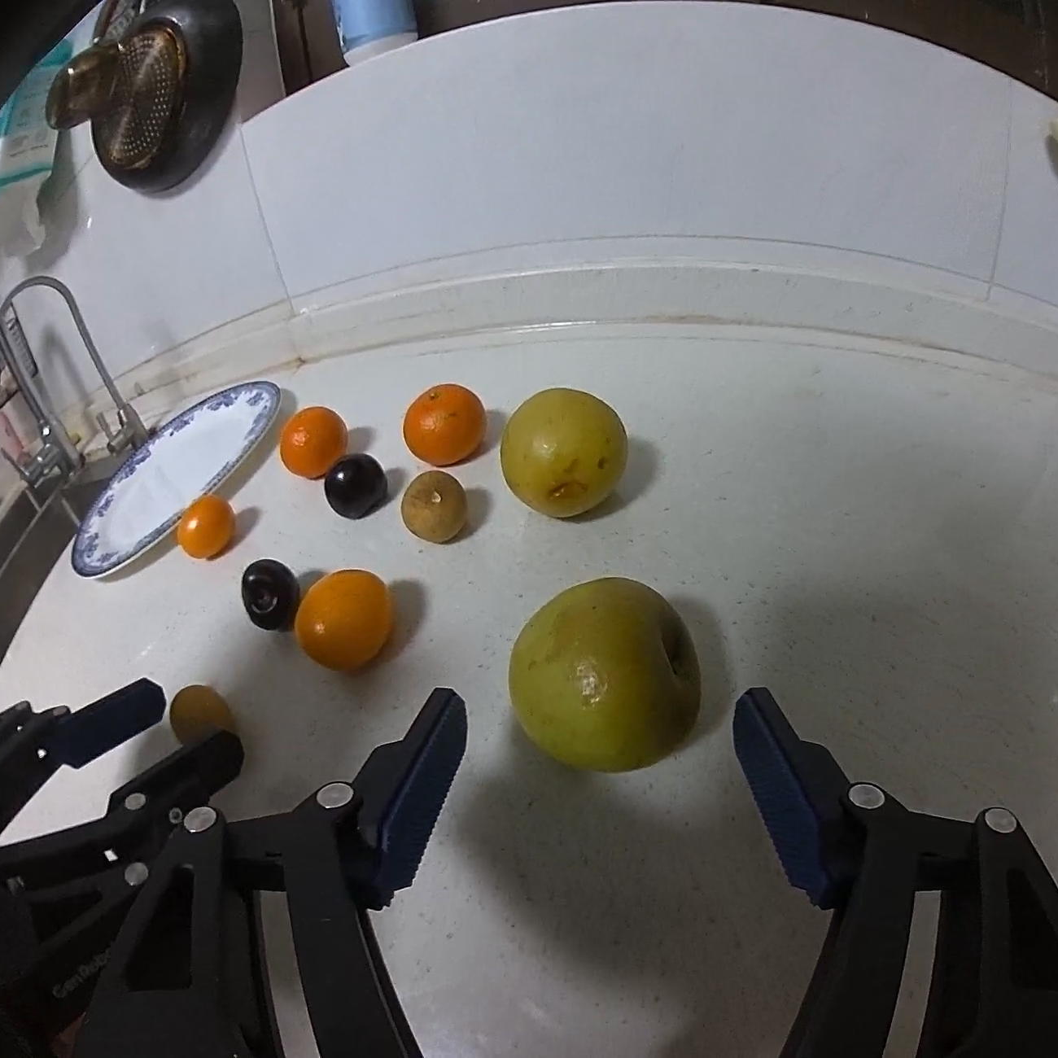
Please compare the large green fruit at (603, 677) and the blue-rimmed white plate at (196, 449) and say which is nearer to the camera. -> large green fruit
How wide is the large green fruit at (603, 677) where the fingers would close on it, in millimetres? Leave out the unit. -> 46
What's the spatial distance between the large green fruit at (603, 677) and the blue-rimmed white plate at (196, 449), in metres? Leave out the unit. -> 0.394
